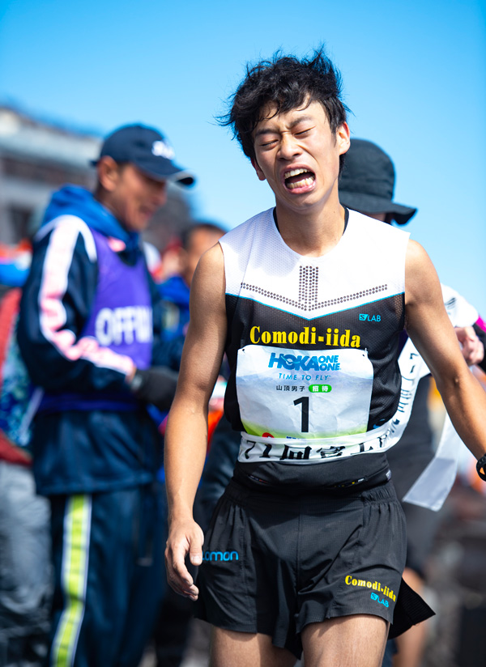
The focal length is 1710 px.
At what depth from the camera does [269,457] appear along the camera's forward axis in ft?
14.8

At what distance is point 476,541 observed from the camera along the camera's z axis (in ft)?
41.0

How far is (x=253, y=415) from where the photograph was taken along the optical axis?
178 inches

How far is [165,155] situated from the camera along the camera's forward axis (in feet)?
28.0

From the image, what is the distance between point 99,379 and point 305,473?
9.80 feet

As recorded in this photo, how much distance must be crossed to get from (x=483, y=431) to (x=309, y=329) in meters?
0.53

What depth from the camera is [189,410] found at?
4641 mm

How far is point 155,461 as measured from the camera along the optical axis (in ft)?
26.0

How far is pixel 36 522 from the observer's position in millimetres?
8508

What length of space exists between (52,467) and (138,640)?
3.63 feet

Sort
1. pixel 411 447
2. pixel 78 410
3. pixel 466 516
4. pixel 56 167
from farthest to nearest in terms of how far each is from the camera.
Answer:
pixel 56 167
pixel 466 516
pixel 78 410
pixel 411 447

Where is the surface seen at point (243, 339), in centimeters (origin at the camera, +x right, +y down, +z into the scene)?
(0, 2, 449)

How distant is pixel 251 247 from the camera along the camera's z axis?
462 cm

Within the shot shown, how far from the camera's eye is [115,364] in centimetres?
740

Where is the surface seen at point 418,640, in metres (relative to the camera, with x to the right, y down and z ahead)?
(0.78, 1.37, 7.63)

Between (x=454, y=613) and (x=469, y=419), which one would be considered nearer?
(x=469, y=419)

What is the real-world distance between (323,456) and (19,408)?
3.47 meters

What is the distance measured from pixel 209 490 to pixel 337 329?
5.35 ft

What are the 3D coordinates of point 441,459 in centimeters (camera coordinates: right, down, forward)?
(69, 44, 598)

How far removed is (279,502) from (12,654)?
3786mm

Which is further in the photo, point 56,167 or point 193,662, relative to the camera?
point 56,167

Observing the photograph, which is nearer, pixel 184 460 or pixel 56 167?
pixel 184 460

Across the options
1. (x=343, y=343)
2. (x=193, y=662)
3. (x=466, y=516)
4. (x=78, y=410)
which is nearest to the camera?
(x=343, y=343)
